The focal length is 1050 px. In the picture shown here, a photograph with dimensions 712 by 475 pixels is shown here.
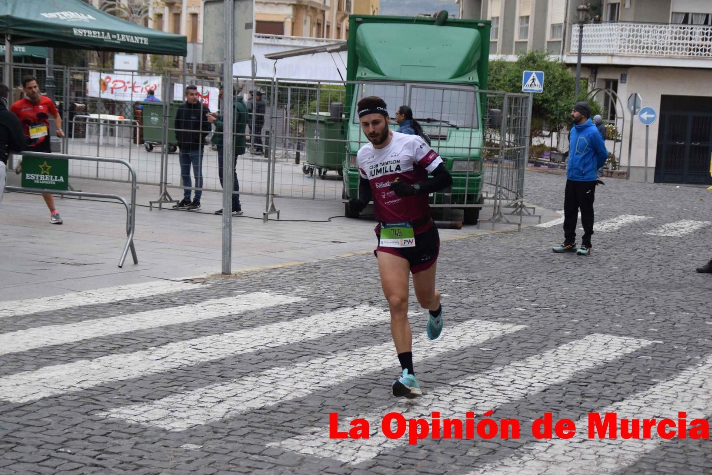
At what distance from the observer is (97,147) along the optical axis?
17626mm

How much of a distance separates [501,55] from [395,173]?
4075 centimetres

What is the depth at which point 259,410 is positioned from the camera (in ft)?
19.4

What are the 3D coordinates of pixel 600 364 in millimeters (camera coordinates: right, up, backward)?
(1703, -884, -7273)

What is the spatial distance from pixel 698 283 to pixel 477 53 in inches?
274

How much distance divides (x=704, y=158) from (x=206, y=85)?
25.6m

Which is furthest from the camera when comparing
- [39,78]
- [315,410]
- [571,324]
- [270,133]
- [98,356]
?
[39,78]

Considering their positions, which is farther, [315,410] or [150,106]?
[150,106]

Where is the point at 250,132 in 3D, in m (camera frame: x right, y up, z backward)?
(-1.58, 1.58, -15.75)

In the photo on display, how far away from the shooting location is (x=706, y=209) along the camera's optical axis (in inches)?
822

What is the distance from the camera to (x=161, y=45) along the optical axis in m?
18.0

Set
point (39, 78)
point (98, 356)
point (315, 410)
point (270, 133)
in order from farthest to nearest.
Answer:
point (39, 78) > point (270, 133) > point (98, 356) > point (315, 410)

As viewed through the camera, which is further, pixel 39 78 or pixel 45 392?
pixel 39 78

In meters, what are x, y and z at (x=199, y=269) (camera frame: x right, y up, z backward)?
(-1.62, -0.33, -10.92)

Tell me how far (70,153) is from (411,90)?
21.1ft

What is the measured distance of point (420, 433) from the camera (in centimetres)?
555

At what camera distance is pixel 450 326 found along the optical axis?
8505 millimetres

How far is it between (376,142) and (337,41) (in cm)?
1851

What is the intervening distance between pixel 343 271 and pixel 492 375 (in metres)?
4.48

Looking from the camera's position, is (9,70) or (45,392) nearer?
(45,392)

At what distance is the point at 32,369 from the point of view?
21.7 ft

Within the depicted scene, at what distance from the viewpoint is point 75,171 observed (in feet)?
48.0

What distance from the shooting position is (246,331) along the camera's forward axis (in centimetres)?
802
